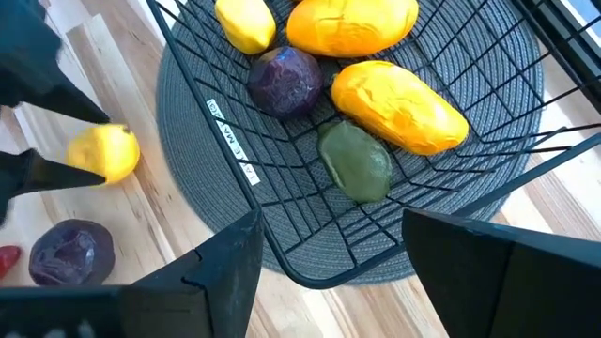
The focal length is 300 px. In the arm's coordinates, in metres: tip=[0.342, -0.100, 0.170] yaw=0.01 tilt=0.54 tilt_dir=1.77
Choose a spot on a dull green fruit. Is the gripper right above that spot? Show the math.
Dull green fruit: pixel (355, 158)
Where the gripper would land: (339, 222)
Offset right in the picture ≈ 0.015 m
Offset up in the picture ≈ 0.051 m
Picture right, in the arm's axes = (cos(yaw), sin(yaw)) = (cos(0.01), sin(0.01)) = (1.000, 0.010)
Picture up, in the arm's axes = (-sin(yaw), cos(yaw)) = (-0.010, 1.000)
Move = offset right × picture right + offset up × picture up = 0.015 × (1.000, 0.010) + 0.051 × (-0.010, 1.000) = (0.014, 0.051) m
New position = tip + move = (0.342, -0.100) + (0.014, 0.051) = (0.356, -0.049) m
Distance to move = √(0.014² + 0.051²) = 0.053 m
Lined up (within 0.02 m)? 0.053 ≥ 0.02, so no
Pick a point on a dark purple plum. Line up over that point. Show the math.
Dark purple plum: pixel (285, 84)
Where the gripper would land: (339, 222)
Offset right in the picture ≈ -0.042 m
Offset up in the picture ≈ 0.111 m
Picture right, in the arm's axes = (cos(yaw), sin(yaw)) = (cos(0.01), sin(0.01)) = (1.000, 0.010)
Picture up, in the arm's axes = (-sin(yaw), cos(yaw)) = (-0.010, 1.000)
Move = offset right × picture right + offset up × picture up = -0.042 × (1.000, 0.010) + 0.111 × (-0.010, 1.000) = (-0.043, 0.111) m
New position = tip + move = (0.342, -0.100) + (-0.043, 0.111) = (0.299, 0.011) m
Distance to move = √((-0.043)² + 0.111²) = 0.119 m
Lined up before moving (within 0.02 m)? 0.119 ≥ 0.02, so no
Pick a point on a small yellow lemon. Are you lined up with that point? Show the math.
Small yellow lemon: pixel (103, 151)
Where the gripper would land: (339, 222)
Offset right in the picture ≈ -0.206 m
Offset up in the picture ≈ 0.061 m
Picture right, in the arm's axes = (cos(yaw), sin(yaw)) = (cos(0.01), sin(0.01)) = (1.000, 0.010)
Picture up, in the arm's axes = (-sin(yaw), cos(yaw)) = (-0.010, 1.000)
Move = offset right × picture right + offset up × picture up = -0.206 × (1.000, 0.010) + 0.061 × (-0.010, 1.000) = (-0.207, 0.059) m
New position = tip + move = (0.342, -0.100) + (-0.207, 0.059) = (0.135, -0.041) m
Distance to move = √((-0.207)² + 0.059²) = 0.215 m
Lined up (within 0.02 m)? 0.215 ≥ 0.02, so no
